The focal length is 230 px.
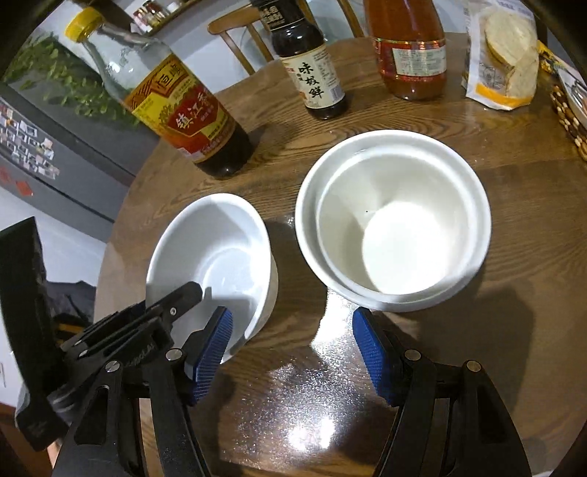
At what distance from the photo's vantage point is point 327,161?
0.101 meters

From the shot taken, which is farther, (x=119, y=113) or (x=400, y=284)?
(x=119, y=113)

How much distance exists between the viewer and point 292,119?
21.7 cm

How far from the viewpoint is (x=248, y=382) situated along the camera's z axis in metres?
0.143

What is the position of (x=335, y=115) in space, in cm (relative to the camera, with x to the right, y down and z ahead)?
(4.2, -13.1, 18.8)

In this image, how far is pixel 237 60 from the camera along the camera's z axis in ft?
2.705

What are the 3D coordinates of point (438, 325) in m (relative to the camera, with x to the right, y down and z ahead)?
(0.086, 0.044, 0.107)

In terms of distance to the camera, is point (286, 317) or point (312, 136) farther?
point (312, 136)

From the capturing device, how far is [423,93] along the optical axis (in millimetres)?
146

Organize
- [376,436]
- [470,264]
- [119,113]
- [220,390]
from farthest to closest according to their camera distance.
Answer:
[119,113] > [220,390] > [376,436] > [470,264]

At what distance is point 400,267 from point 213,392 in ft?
0.553

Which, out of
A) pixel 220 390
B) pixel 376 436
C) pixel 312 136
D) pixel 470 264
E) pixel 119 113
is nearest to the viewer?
pixel 470 264

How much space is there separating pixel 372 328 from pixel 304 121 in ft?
0.679

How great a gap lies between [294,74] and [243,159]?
0.331 ft

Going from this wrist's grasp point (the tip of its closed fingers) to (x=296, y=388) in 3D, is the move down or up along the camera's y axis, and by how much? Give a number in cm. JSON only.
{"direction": "down", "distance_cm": 5.3}

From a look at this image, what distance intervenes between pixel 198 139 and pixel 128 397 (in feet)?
0.630

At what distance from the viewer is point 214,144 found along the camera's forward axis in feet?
0.596

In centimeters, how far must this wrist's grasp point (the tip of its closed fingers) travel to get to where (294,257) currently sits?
4.6

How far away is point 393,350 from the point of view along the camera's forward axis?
0.078 m

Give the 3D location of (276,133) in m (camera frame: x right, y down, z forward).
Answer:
(-0.016, -0.127, 0.219)

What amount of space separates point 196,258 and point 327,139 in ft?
0.511

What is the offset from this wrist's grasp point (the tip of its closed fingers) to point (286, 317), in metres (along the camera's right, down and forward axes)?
(-0.005, 0.008, 0.020)

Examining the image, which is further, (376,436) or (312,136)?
(312,136)

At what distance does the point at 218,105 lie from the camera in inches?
6.61

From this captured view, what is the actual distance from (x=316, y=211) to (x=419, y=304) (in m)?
0.060

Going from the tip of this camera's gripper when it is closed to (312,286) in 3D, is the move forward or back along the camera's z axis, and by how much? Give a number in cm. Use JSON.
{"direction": "forward", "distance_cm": 2.0}

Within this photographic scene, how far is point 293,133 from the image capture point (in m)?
0.208
